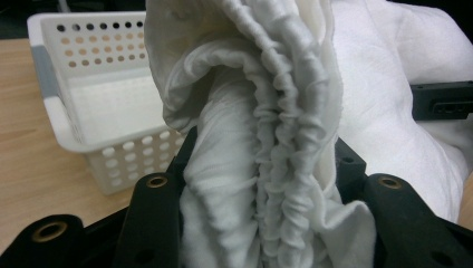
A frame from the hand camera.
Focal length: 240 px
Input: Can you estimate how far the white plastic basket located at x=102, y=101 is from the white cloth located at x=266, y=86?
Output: about 11 inches
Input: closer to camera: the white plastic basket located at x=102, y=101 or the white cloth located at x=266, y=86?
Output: the white cloth
